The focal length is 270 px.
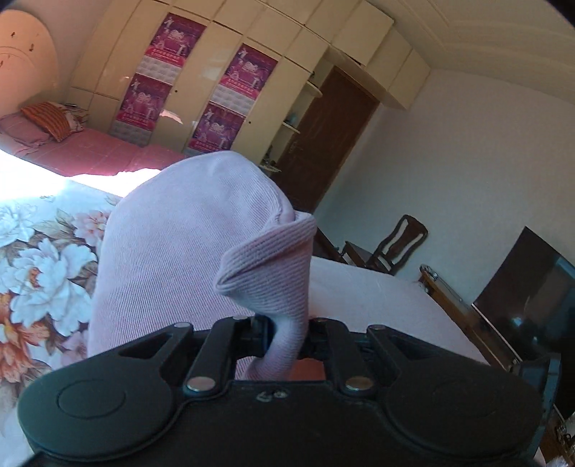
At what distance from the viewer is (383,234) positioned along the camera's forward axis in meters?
2.78

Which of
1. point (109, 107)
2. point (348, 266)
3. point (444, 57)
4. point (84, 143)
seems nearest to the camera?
point (348, 266)

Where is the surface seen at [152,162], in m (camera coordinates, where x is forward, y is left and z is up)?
(1.397, 0.761, 0.483)

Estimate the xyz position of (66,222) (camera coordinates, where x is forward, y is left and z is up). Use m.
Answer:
(0.287, 0.303, 0.030)

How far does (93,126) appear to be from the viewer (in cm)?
182.2

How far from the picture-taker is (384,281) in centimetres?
72.6

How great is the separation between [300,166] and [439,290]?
226.7 cm

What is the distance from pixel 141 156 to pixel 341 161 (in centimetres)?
269.3

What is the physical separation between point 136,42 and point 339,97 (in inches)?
94.57

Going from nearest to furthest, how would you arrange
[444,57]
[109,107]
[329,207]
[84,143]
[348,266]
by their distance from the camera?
[348,266] < [84,143] < [109,107] < [444,57] < [329,207]

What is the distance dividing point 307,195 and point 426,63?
8.164ft

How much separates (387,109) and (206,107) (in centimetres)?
237.8

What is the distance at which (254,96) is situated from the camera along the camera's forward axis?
2.23 meters

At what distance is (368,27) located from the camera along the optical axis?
198.5 centimetres

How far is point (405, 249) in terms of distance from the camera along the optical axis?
243.0 cm

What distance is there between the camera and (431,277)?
185.2 centimetres

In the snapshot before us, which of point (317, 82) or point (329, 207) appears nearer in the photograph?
point (317, 82)

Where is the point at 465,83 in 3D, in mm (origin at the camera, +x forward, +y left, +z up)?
(2047, -2070, 1806)

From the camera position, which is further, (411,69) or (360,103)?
(360,103)

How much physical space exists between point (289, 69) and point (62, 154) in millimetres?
2074

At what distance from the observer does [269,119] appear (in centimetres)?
240.9

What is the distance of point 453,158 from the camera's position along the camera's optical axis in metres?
2.17

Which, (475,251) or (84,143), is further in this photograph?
(475,251)
